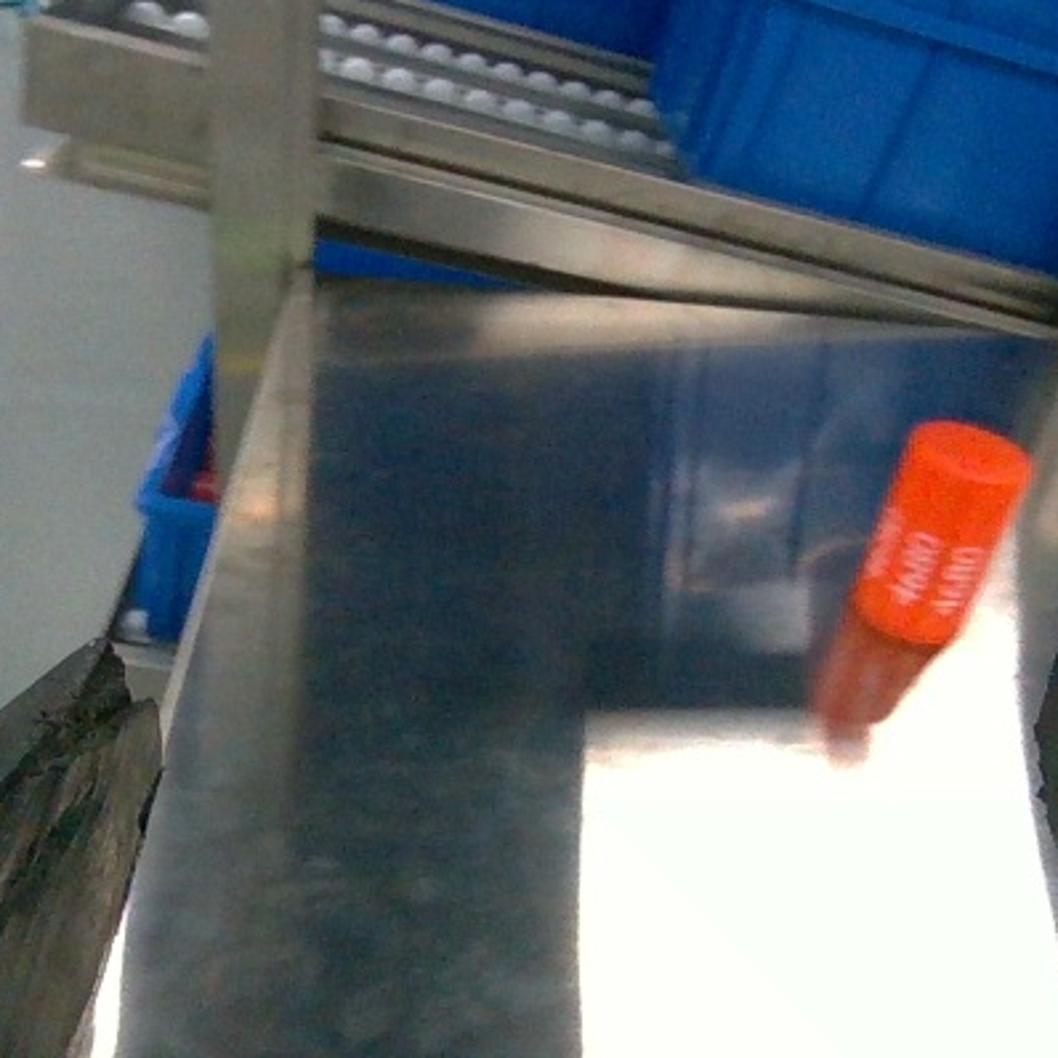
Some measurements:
Next: overall length of the capacitor at x=942, y=535. Measure in cm. Answer: 9.3
Taking depth into account, what's the distance between the capacitor at x=942, y=535 and the steel table at x=426, y=583? Measure in cm. Answer: 20.5
Compute the depth of the capacitor at x=942, y=535 in camera coordinates. Measure in cm. Answer: 41.7
